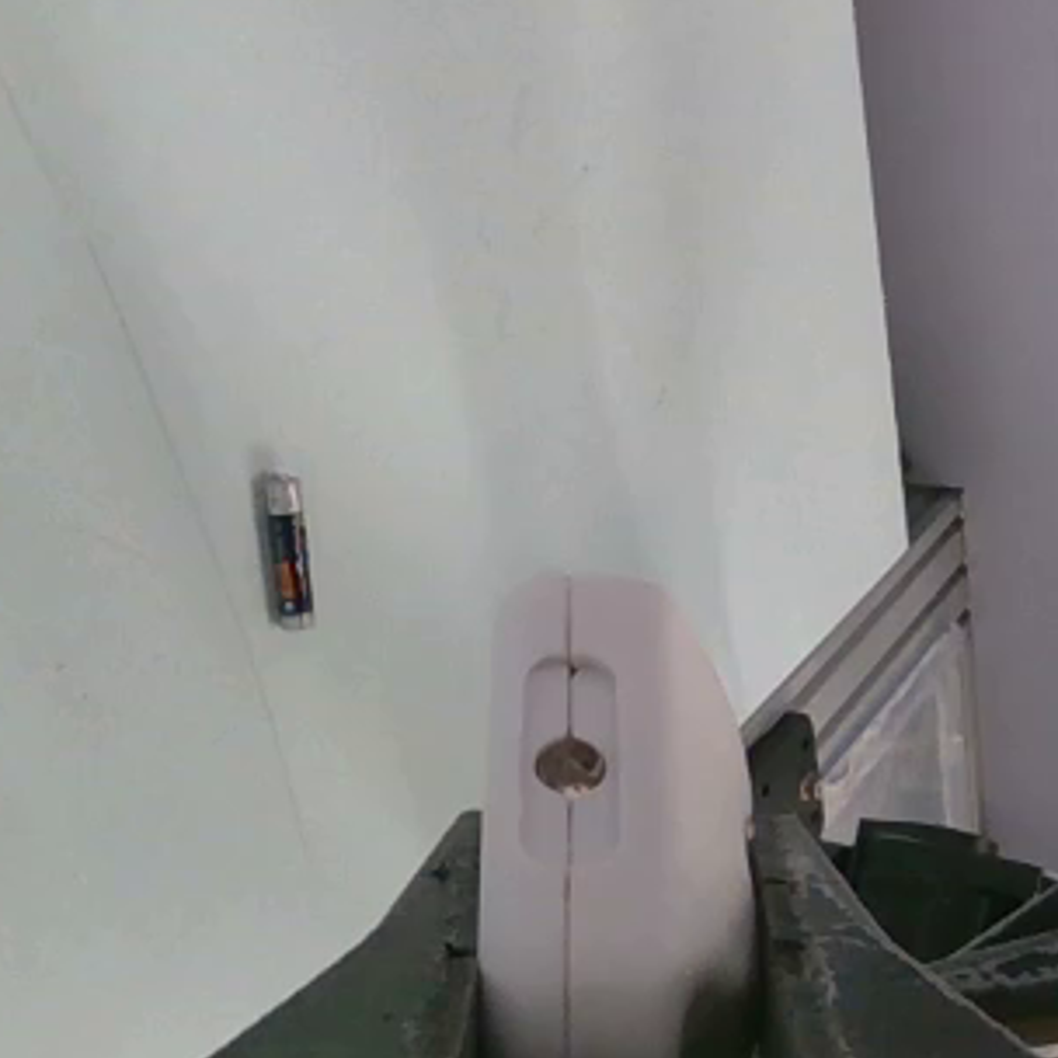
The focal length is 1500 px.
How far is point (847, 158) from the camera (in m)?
0.691
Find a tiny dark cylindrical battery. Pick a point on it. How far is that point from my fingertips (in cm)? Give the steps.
Where the fingertips would meet: pixel (638, 841), depth ≈ 14.9 cm
Tiny dark cylindrical battery: pixel (290, 586), depth ≈ 41.9 cm
Forward = object depth - fingertip depth = 41.9 - 14.9 = 27.0 cm
Right of the fingertips ≈ -10.0 cm
Down from the fingertips ≈ -3.7 cm
Straight-line distance = √(forward² + right² + down²) = √(27.0² + (-10.0)² + (-3.7)²) = 29.0 cm
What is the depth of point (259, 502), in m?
0.411
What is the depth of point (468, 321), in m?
0.478
